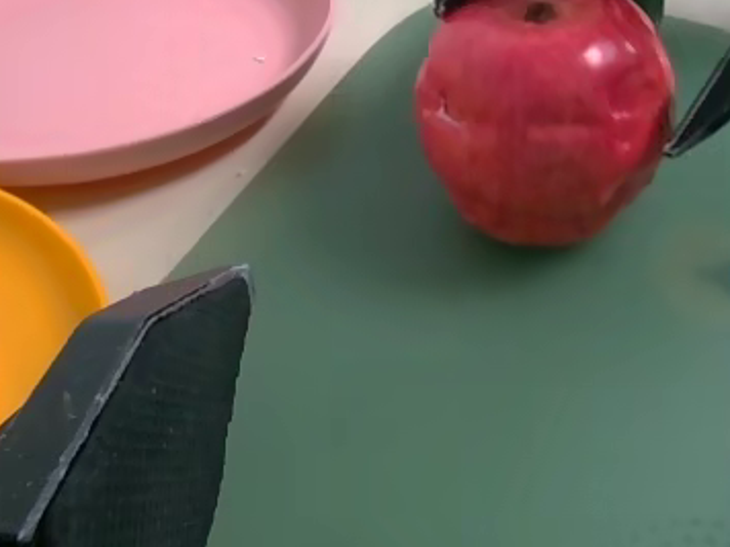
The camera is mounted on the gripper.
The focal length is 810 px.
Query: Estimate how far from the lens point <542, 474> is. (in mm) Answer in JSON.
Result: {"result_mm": 193}
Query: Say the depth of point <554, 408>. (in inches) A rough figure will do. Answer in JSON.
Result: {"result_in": 8}
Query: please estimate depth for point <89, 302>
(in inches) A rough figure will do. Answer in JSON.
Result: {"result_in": 9}
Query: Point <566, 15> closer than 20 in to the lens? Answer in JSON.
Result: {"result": true}
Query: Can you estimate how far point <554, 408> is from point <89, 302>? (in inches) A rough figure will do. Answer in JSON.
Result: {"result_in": 5}
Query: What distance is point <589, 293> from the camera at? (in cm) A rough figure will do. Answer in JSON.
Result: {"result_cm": 23}
